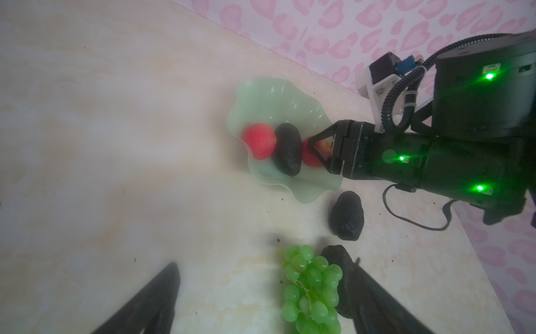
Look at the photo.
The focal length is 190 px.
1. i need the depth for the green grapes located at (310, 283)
Judging by eye, the green grapes located at (310, 283) are 0.229 m from the camera.
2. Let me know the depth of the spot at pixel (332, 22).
Measured from the camera, the spot at pixel (332, 22) is 0.498 m away.
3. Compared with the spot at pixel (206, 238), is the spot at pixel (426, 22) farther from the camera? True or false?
True.
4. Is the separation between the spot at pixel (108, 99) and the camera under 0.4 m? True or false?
True.
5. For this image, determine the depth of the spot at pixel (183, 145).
The estimated depth of the spot at pixel (183, 145) from the camera is 0.284 m.
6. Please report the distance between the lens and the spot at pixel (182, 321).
The spot at pixel (182, 321) sits 0.199 m from the camera.
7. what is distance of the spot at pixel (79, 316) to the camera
The scene depth at the spot at pixel (79, 316) is 0.169 m.
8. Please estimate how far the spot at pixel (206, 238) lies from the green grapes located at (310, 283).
Measured point to point, the spot at pixel (206, 238) and the green grapes located at (310, 283) are 0.141 m apart.
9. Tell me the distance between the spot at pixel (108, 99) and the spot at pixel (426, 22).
The actual distance between the spot at pixel (108, 99) and the spot at pixel (426, 22) is close to 0.759 m.
